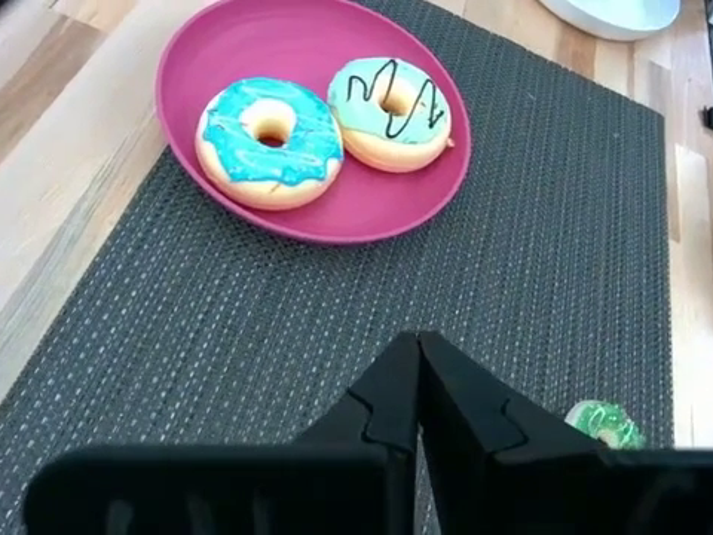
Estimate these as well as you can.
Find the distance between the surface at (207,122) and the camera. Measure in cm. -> 27
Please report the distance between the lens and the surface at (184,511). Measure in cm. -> 4
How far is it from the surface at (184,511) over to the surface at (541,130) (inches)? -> 16
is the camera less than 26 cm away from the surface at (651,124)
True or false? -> false
